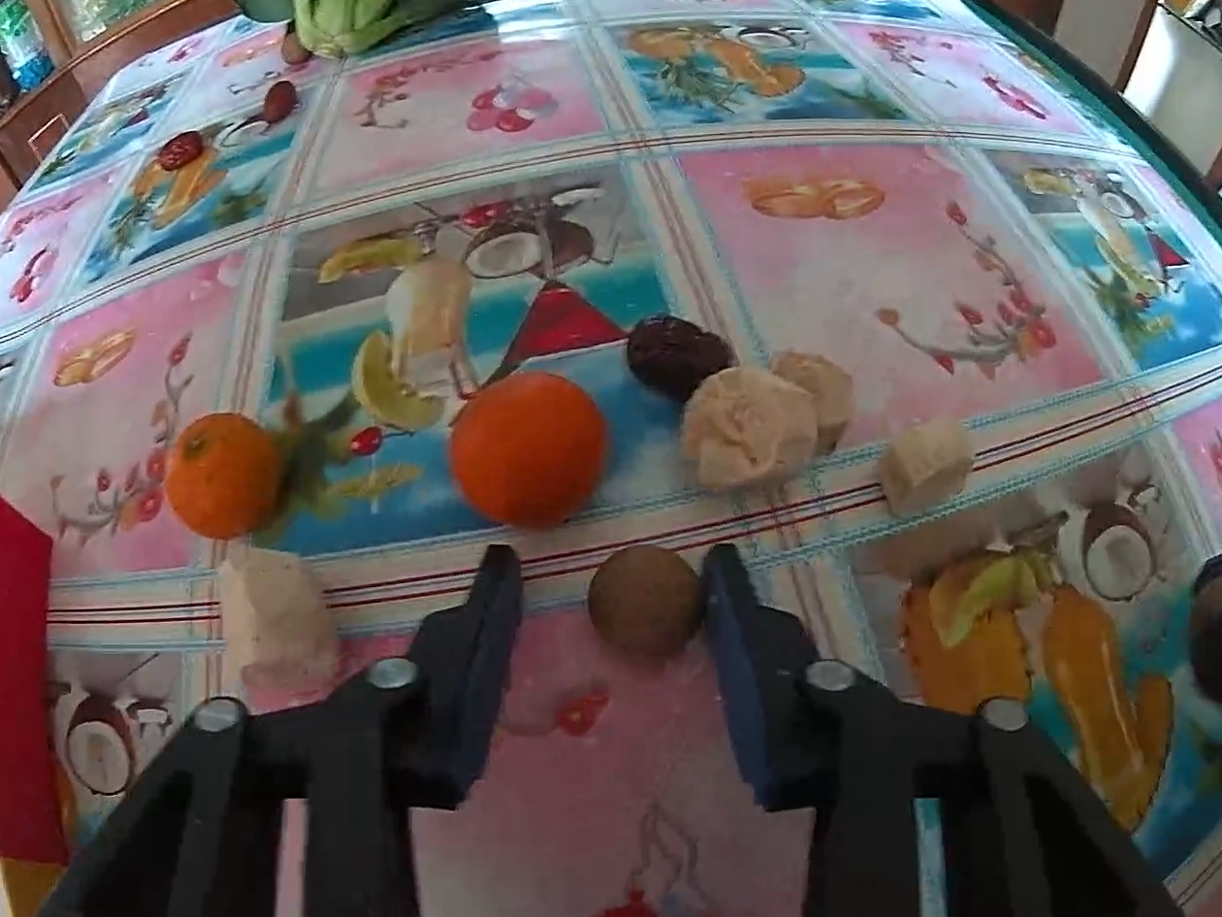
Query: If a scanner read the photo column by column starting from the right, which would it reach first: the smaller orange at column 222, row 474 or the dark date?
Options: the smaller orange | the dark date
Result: the dark date
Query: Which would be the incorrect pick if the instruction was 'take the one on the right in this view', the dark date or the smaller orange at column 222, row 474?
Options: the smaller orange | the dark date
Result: the smaller orange
